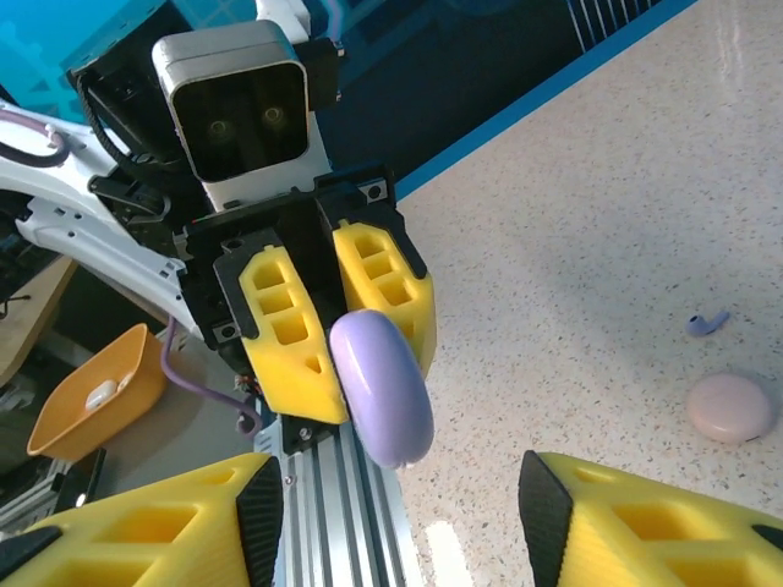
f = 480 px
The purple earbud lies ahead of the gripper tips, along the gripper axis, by twenty-six centimetres.
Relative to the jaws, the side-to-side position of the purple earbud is twenty-four centimetres right.
